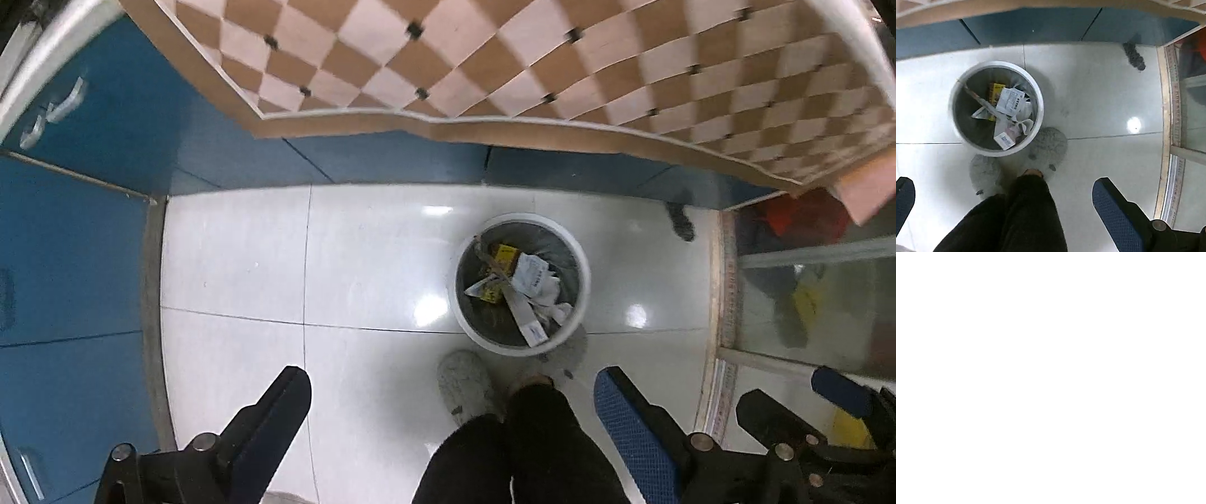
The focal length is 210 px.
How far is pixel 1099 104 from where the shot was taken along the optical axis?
2.725 ft

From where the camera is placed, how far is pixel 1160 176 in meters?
0.89

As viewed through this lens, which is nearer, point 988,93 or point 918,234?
point 988,93

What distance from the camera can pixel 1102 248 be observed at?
88.7cm

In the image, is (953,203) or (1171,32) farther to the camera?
(953,203)

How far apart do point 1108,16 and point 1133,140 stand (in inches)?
21.27

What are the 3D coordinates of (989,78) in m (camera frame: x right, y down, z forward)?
(-0.183, -0.143, 0.617)

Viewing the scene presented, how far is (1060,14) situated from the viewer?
0.47 metres

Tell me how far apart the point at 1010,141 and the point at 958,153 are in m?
0.37

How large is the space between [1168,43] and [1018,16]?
60.5 centimetres

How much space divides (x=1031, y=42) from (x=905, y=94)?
569 mm

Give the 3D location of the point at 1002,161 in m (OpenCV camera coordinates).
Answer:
(-0.184, 0.138, 0.809)

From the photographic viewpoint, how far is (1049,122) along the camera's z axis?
816mm

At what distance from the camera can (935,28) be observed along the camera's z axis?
0.45m

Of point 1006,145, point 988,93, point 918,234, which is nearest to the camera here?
point 1006,145

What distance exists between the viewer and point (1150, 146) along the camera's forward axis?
2.861ft

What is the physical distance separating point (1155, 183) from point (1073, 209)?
39.6cm

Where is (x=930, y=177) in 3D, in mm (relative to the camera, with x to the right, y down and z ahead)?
(-498, 225, 785)

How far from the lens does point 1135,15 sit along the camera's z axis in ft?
1.51

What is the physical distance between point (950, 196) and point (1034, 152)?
1.315ft

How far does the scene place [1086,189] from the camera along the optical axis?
2.798 feet

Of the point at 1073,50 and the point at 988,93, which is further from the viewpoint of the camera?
the point at 1073,50

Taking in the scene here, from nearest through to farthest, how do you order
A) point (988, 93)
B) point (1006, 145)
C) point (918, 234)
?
point (1006, 145) → point (988, 93) → point (918, 234)
